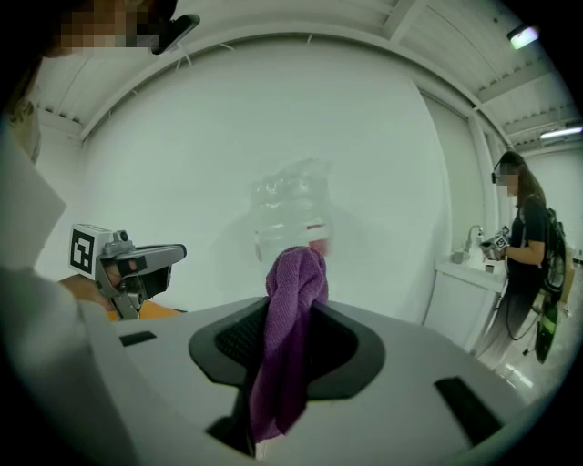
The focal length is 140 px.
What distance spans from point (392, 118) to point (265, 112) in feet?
2.868

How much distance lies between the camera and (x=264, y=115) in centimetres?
67.6

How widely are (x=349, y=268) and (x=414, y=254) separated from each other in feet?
1.667

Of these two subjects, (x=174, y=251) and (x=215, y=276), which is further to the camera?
(x=215, y=276)

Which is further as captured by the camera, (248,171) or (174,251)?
(248,171)

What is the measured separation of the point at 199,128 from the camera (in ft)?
2.202

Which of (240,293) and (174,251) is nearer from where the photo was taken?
(174,251)

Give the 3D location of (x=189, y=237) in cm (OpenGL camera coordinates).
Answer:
(-62.3, -3.9, -71.9)

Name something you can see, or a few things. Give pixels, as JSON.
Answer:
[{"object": "person", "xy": [529, 255]}, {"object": "bottle", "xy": [290, 214]}]

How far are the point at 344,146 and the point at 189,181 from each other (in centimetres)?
94.8

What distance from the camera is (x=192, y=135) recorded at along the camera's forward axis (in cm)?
67.2

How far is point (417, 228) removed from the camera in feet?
2.450

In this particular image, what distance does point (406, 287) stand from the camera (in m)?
0.780

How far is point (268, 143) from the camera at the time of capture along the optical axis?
690mm

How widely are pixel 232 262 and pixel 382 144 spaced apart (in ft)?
3.809

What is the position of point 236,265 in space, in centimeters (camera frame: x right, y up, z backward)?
(-31.4, -19.5, -73.0)

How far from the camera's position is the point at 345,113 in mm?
683

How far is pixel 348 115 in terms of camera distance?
0.685 m
